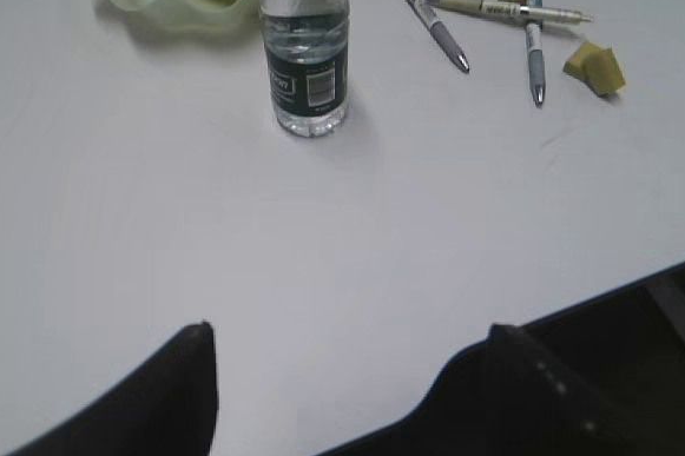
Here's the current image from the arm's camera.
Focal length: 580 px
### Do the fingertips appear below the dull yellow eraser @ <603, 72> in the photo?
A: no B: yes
B

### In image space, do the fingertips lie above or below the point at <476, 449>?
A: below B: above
B

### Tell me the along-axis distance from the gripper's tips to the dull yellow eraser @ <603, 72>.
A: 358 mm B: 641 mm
A

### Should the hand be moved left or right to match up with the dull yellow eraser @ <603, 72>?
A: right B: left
A

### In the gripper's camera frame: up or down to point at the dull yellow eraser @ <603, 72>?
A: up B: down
A

